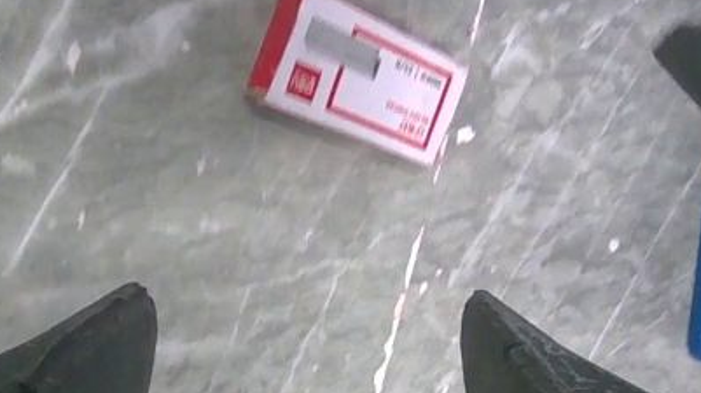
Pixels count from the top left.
[INFO] grip width for the red-and-white box seen at (350, 74): 3.6 centimeters
[INFO] the red-and-white box seen at (350, 74) distance from viewpoint: 23.3 centimeters
